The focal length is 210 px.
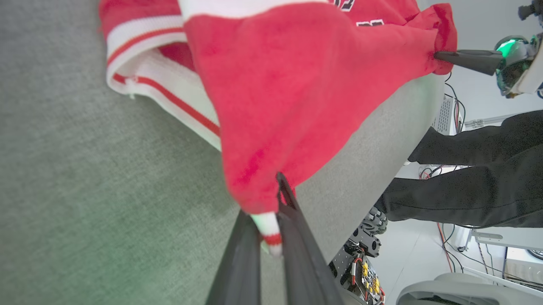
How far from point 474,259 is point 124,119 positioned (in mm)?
3003

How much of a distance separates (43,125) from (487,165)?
953mm

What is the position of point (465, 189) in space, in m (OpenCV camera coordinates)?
(0.587, 0.137, 0.611)

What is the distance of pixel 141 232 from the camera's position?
0.112m

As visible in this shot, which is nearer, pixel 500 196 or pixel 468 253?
pixel 500 196

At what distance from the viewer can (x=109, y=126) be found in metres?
0.108

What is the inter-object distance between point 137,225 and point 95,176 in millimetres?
33

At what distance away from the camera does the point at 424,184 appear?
674 mm

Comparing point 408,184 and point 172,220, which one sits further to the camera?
point 408,184

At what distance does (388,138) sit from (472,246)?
8.687 ft

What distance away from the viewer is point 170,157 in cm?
12.3

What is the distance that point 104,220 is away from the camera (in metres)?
0.103

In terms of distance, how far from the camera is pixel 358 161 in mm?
247

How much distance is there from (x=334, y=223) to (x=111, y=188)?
0.197 metres

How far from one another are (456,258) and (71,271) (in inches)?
100.32

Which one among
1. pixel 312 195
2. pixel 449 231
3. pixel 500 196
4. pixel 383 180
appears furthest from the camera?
pixel 449 231

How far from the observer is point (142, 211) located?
113 mm

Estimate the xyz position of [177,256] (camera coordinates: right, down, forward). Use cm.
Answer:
(-5.5, 6.7, 12.3)

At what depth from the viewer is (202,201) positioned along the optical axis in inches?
5.22

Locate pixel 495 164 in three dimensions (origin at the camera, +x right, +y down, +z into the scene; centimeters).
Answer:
(70.7, 6.4, 62.6)

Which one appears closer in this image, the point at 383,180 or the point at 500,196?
the point at 383,180

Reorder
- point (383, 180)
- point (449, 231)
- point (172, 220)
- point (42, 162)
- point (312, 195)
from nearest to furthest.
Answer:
1. point (42, 162)
2. point (172, 220)
3. point (312, 195)
4. point (383, 180)
5. point (449, 231)

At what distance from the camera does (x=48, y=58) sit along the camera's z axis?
0.097 m
